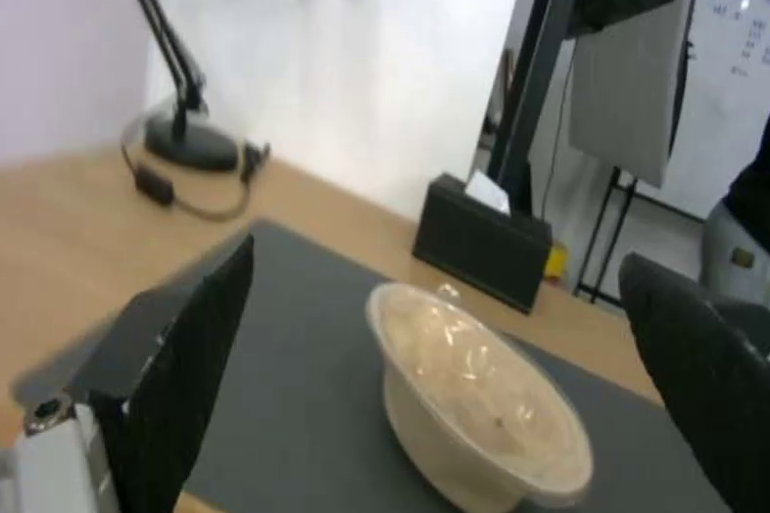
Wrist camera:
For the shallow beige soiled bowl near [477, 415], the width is 134 millimeters.
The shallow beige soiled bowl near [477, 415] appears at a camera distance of 424 millimeters.
